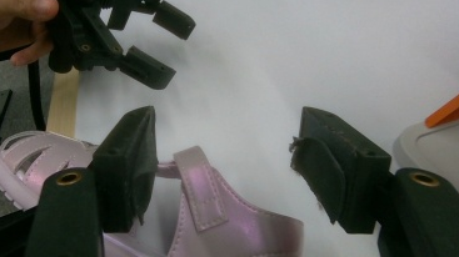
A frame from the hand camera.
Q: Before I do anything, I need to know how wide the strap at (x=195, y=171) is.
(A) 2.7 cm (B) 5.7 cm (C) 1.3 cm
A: C
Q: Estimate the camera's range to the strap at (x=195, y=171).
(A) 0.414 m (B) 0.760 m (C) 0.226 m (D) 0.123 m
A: D
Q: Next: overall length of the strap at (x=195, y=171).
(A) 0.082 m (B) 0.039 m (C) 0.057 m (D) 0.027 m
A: B
